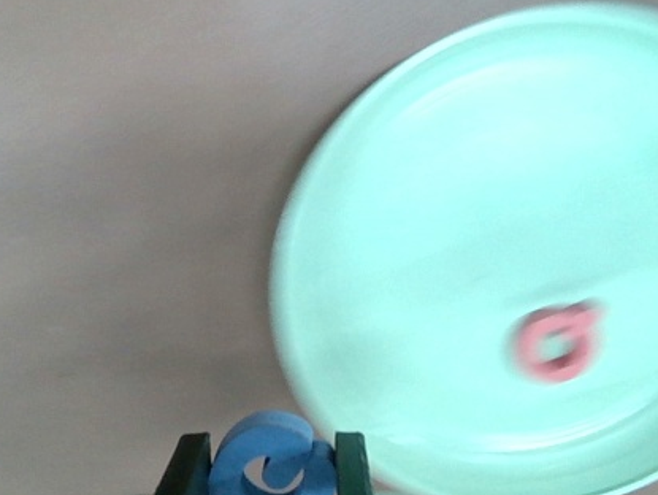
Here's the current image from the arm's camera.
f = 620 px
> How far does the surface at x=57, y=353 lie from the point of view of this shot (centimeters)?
25.9 cm
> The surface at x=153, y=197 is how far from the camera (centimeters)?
23.9 cm
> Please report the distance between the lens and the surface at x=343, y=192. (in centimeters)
22.8 cm
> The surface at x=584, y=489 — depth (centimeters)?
26.0 cm
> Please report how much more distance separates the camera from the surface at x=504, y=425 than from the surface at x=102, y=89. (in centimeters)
3.9 cm
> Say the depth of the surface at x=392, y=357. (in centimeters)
25.4 cm
